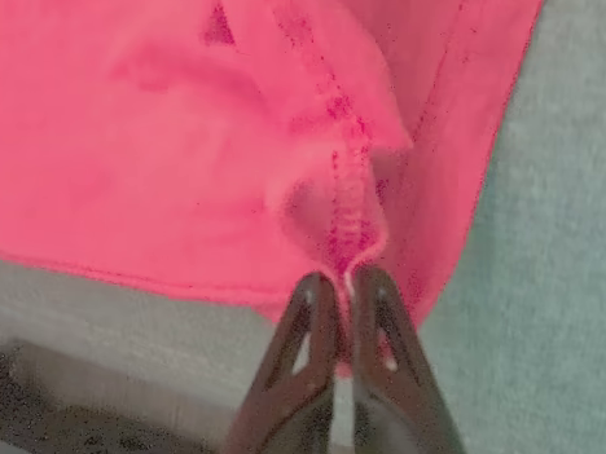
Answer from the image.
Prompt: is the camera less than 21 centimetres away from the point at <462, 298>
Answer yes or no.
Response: Yes.

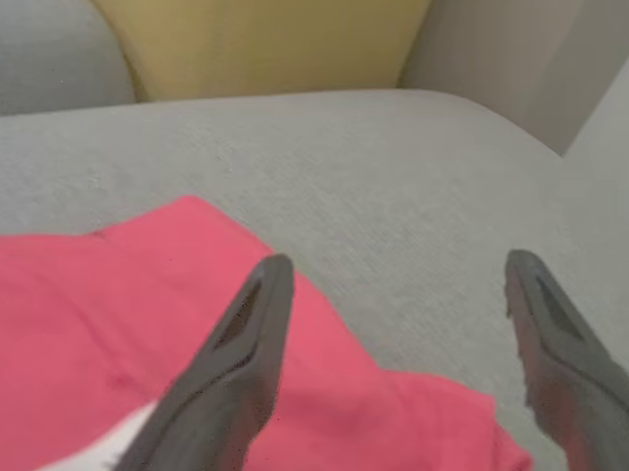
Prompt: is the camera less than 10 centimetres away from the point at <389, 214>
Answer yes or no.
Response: No.

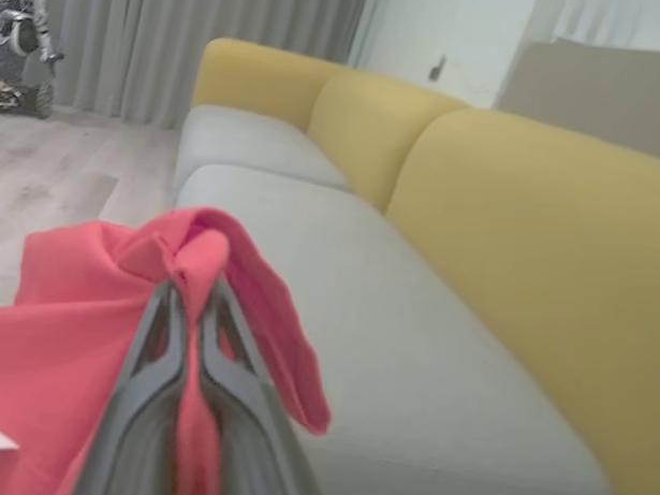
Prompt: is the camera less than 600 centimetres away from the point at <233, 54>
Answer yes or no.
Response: Yes.

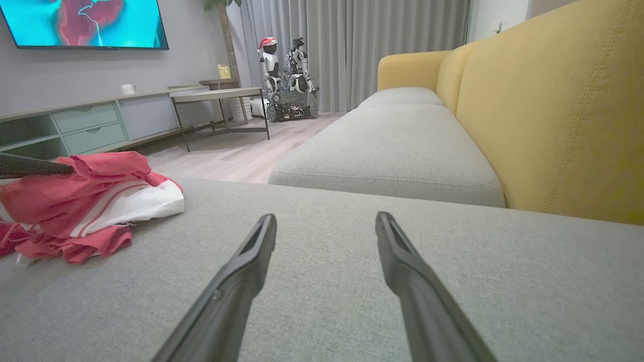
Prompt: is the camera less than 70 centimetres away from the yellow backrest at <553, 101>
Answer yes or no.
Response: Yes.

